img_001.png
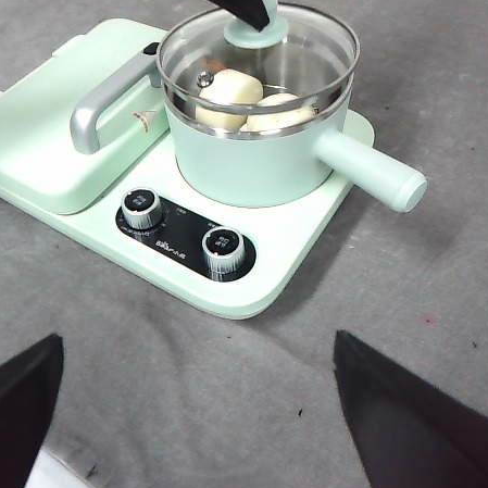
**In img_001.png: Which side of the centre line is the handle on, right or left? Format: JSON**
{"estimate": "right"}

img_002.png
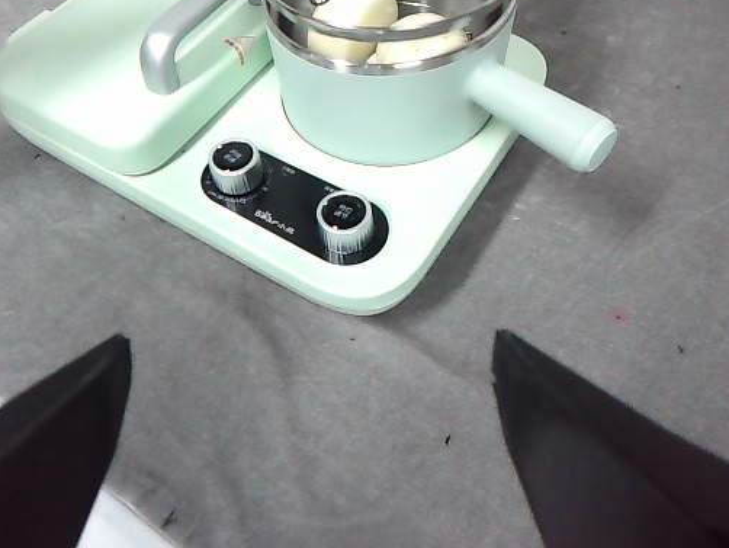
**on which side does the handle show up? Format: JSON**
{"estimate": "right"}

